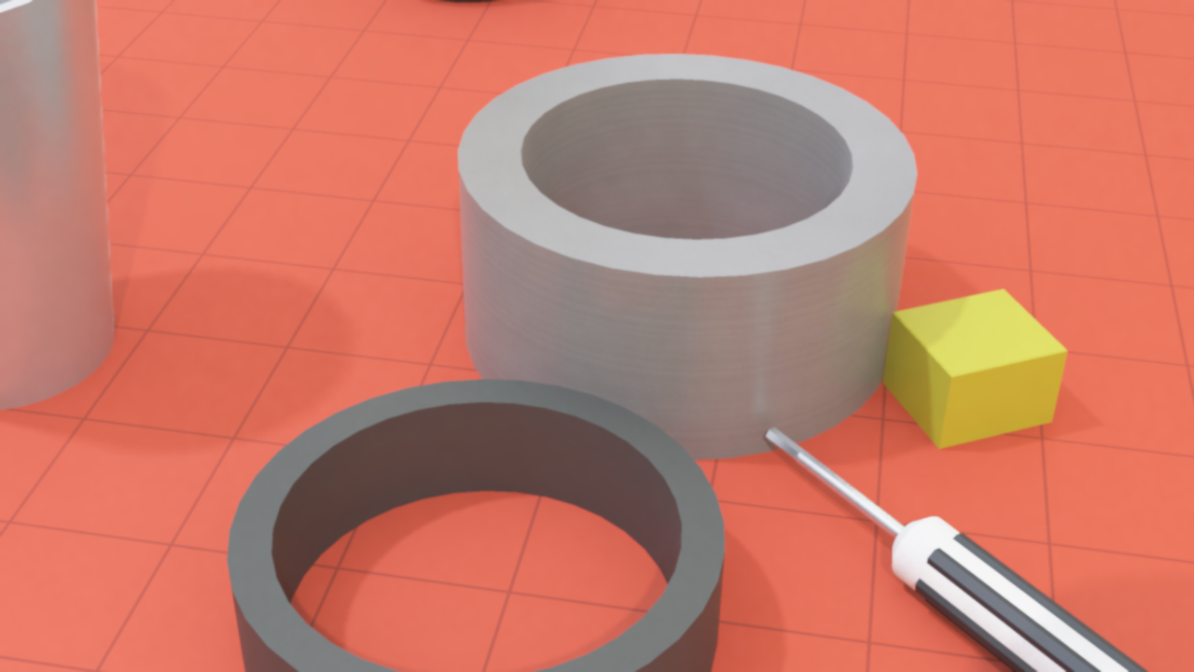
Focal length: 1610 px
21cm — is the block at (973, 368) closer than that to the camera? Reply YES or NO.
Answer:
NO
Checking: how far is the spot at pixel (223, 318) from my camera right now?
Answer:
It's about 39.7cm away.
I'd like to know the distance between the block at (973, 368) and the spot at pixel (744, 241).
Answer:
Just about 5.8cm.
